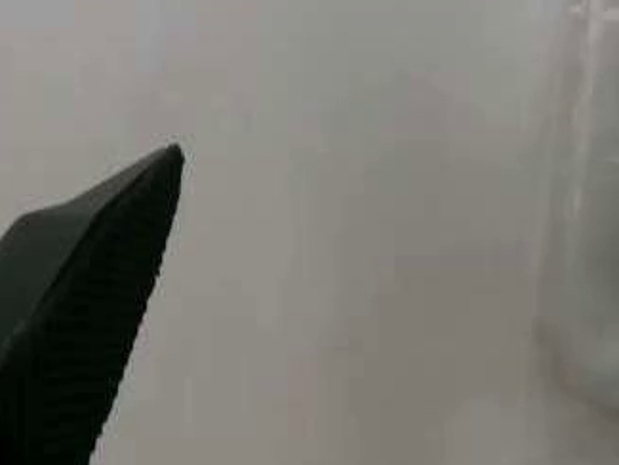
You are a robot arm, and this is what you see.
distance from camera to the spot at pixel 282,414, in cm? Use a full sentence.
The spot at pixel 282,414 is at a depth of 55.0 centimetres.
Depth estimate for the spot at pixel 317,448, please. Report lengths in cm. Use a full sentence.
The spot at pixel 317,448 appears at a camera distance of 55.6 centimetres.
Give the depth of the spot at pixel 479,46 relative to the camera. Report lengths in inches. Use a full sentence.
The distance between the lens and the spot at pixel 479,46 is 17.2 inches.
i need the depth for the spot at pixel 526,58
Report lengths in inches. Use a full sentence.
The estimated depth of the spot at pixel 526,58 from the camera is 17.1 inches.
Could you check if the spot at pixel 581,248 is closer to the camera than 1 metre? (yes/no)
Yes.
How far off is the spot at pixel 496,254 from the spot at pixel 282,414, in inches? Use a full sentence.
distance from the spot at pixel 282,414 to the spot at pixel 496,254 is roughly 8.3 inches
